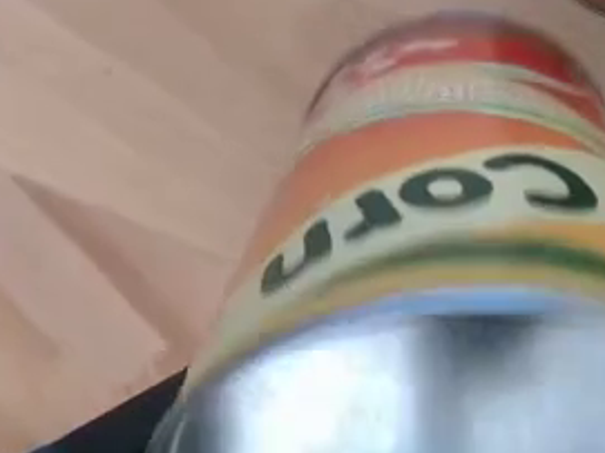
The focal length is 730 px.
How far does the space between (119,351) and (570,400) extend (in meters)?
0.338

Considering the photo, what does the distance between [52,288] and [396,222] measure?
1.116 feet

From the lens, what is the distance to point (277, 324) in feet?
0.233

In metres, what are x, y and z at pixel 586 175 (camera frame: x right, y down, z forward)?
(0.035, -0.006, 0.085)

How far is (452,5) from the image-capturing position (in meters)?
0.194

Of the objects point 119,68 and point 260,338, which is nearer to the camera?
point 260,338

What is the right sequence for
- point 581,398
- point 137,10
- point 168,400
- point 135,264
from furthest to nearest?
point 135,264, point 137,10, point 168,400, point 581,398

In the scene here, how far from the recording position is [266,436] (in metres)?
0.073

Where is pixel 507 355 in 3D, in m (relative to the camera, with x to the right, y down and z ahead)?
(0.020, 0.013, 0.068)

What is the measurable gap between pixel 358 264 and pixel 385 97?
4.8 cm

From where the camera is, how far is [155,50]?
210 millimetres

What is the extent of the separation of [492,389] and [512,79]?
6.4 centimetres

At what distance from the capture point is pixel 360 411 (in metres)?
0.072

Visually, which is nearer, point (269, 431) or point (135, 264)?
point (269, 431)

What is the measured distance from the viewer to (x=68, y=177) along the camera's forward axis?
0.217 m

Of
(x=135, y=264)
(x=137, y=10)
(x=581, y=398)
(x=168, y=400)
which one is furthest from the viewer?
(x=135, y=264)

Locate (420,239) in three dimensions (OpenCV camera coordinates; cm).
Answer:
(1.2, 0.1, 7.2)

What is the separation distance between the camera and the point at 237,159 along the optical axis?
208 mm

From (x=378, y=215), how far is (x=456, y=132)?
0.021 meters

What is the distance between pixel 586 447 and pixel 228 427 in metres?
0.036

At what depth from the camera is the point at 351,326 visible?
68 mm

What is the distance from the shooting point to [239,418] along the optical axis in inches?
2.88

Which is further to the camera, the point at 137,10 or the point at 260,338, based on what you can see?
the point at 137,10
